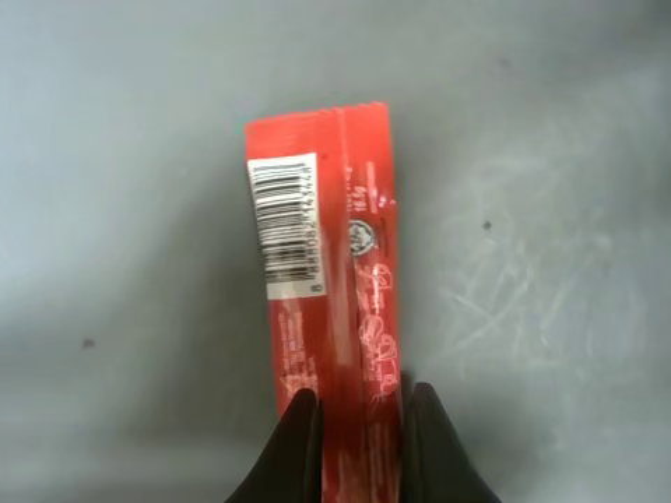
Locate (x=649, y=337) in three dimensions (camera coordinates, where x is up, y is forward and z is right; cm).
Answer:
(-1.9, 9.6, 6.8)

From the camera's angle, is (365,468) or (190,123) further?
(190,123)

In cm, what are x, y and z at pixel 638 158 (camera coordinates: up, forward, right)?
(2.0, 9.6, 6.6)

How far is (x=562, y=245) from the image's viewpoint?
0.326 feet

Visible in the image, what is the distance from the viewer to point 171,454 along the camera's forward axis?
117 mm

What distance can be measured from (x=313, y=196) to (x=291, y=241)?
0.034 ft

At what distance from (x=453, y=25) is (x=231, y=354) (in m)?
0.094

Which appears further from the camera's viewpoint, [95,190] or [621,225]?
[95,190]

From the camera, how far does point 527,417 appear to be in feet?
0.333

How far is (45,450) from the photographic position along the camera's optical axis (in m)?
0.124

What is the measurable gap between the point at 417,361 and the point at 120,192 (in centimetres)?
8.6

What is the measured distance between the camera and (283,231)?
96 millimetres

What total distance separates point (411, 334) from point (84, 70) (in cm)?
10.7

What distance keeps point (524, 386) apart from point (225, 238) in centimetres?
7.9

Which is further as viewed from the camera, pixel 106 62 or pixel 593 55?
pixel 106 62

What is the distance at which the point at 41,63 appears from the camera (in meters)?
0.121

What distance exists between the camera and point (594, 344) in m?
0.098

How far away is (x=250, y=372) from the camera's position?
11.2cm

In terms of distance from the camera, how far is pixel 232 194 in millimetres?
113

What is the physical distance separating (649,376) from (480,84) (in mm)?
75

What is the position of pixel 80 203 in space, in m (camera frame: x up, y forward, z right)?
(0.013, 0.120, -0.067)
